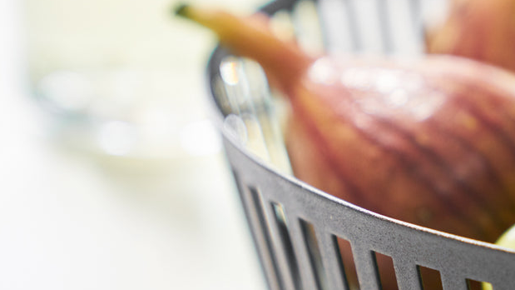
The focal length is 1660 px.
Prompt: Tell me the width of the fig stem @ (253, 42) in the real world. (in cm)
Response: Something like 0.9 cm.

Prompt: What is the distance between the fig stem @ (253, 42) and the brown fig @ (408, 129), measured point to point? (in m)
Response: Around 0.043 m.

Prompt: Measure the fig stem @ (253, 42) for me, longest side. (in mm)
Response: Probably 29 mm.

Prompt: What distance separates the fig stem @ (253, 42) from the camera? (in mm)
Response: Roughly 346 mm.

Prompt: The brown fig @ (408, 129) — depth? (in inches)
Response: 12.9 in, roughly.

